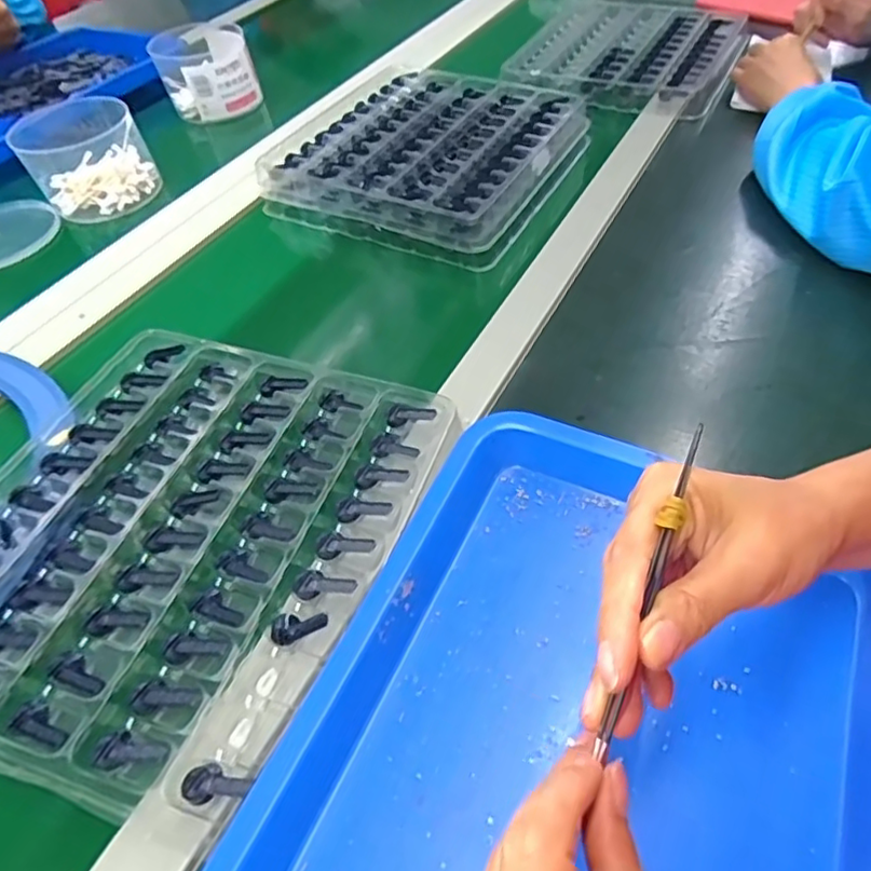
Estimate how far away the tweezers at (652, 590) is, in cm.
23.0
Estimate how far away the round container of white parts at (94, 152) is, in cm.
64.9
